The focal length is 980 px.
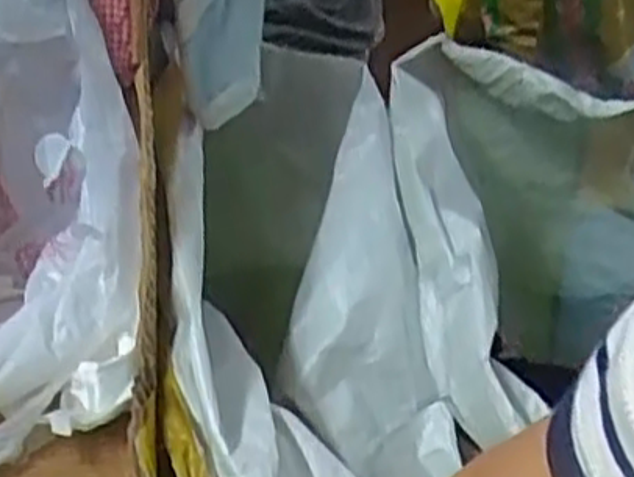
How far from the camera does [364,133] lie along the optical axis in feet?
2.179

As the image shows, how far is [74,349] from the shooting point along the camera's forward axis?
1.529ft

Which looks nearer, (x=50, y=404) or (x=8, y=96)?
(x=50, y=404)

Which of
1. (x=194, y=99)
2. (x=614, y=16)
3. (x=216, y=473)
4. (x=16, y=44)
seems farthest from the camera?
(x=614, y=16)

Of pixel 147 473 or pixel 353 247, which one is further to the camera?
pixel 353 247

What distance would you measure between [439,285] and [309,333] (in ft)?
0.271

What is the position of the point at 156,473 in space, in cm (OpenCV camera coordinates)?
(-7.6, 11.2, 45.4)

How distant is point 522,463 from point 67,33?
328mm

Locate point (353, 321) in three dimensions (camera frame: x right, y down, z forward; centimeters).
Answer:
(2.2, 5.1, 59.7)

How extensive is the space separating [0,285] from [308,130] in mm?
263

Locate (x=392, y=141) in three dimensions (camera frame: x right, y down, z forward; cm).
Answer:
(4.8, -6.2, 64.9)

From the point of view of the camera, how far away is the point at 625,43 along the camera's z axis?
1735mm

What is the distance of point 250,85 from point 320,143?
16.4 centimetres

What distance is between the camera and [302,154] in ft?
2.404

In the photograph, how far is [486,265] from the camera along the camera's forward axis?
57.7 centimetres

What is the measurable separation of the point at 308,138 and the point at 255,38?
6.54 inches

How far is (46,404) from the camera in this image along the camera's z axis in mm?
449

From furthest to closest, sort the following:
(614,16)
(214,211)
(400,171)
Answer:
(614,16) > (214,211) > (400,171)

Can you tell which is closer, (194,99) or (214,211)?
(194,99)

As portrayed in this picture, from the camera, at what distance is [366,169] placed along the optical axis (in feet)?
2.132

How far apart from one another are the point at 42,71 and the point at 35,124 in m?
0.044

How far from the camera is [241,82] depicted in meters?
0.579

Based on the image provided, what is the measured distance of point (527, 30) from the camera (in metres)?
1.886
